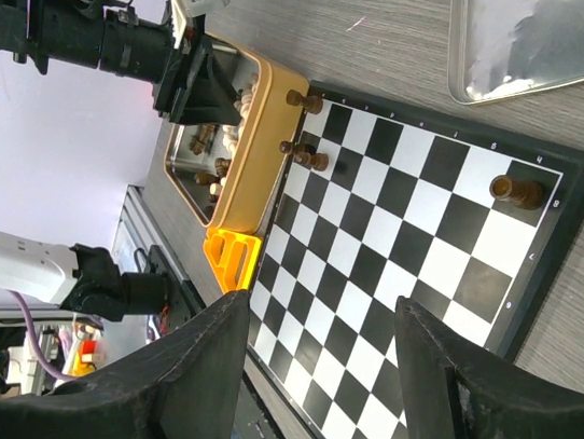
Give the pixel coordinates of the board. column 408, row 239
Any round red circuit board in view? no
